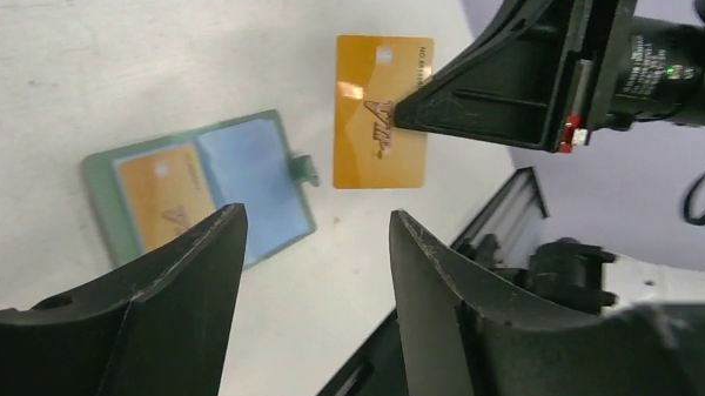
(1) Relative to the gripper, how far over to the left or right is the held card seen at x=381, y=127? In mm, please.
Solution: right by 31 millimetres
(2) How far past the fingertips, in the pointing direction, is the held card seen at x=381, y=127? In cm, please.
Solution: about 9.5 centimetres
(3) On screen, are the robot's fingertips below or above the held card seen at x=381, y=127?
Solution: below
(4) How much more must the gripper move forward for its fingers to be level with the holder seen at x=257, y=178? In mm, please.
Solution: about 124 millimetres
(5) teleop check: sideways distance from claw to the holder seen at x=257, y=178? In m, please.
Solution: left by 0.050 metres
